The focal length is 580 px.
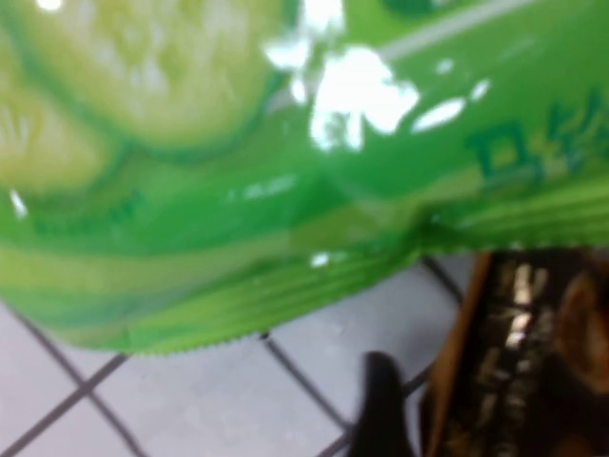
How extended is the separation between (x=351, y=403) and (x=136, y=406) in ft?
0.163

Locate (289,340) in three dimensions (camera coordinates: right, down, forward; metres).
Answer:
(-0.003, 0.023, 0.132)

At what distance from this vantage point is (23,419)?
0.135 meters

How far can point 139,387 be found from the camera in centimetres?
13.4

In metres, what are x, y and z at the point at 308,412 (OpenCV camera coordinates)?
(0.001, 0.040, 0.133)

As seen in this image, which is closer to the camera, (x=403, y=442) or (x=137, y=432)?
(x=403, y=442)

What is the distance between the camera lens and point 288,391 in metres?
0.133

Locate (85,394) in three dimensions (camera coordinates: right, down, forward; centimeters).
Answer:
(-5.0, 3.6, 13.4)

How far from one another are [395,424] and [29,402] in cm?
9.1

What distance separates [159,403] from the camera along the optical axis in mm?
134

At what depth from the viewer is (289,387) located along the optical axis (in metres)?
0.133

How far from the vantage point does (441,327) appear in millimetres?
131

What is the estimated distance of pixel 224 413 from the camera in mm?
134

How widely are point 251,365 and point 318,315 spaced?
1.9 centimetres

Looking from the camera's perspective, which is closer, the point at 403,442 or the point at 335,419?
the point at 403,442

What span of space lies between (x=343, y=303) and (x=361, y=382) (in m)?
0.019

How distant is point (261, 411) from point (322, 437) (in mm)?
15

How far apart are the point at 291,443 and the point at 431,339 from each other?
0.040 m

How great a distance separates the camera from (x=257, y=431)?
0.440ft

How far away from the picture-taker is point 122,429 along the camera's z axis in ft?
0.442

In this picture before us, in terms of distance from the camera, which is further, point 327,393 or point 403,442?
point 327,393
